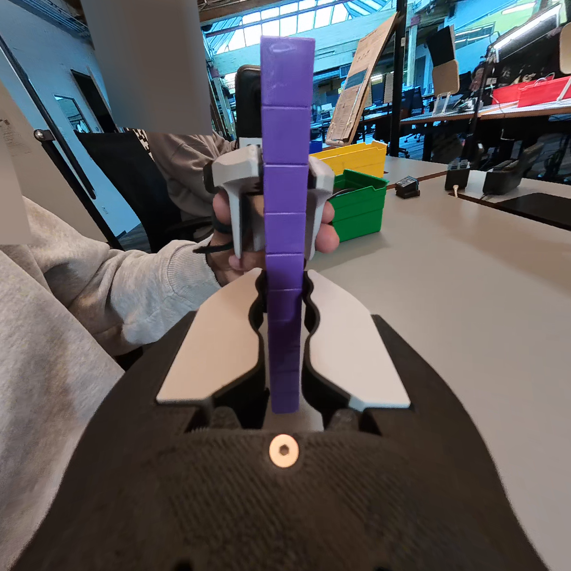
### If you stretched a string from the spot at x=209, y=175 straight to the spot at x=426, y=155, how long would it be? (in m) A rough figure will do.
About 3.65 m apart.

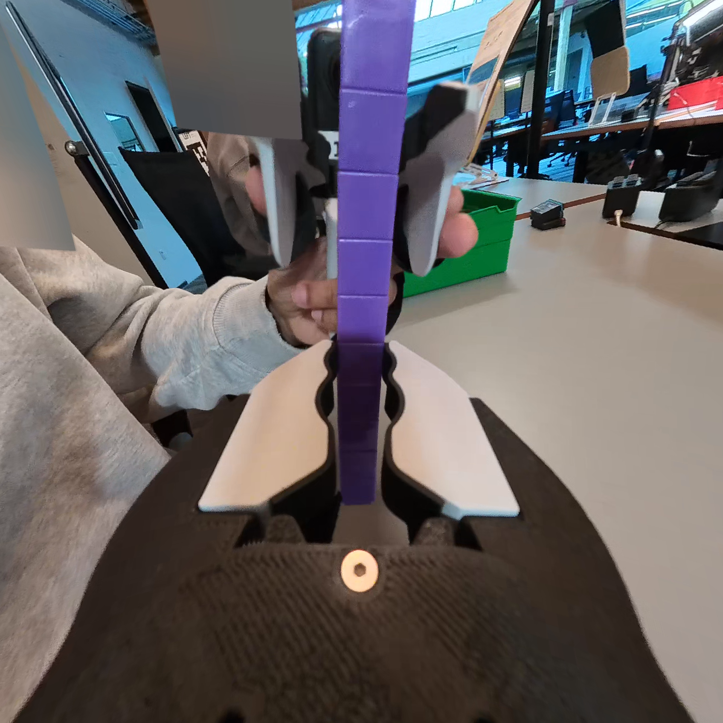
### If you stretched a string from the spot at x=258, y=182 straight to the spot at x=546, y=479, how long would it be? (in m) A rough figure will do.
About 0.16 m apart.

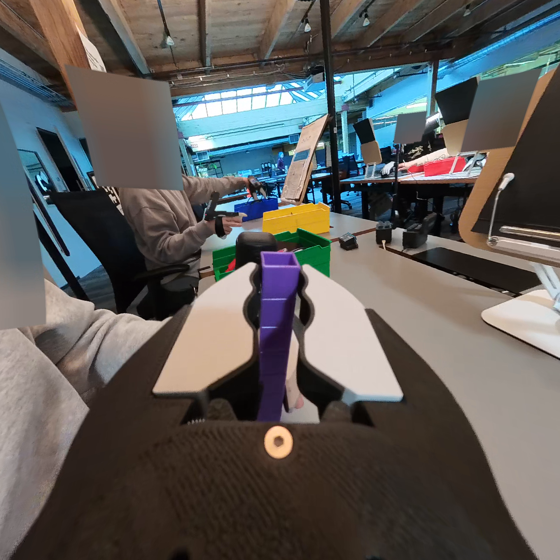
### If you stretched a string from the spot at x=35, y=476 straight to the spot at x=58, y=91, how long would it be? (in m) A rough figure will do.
About 6.34 m apart.

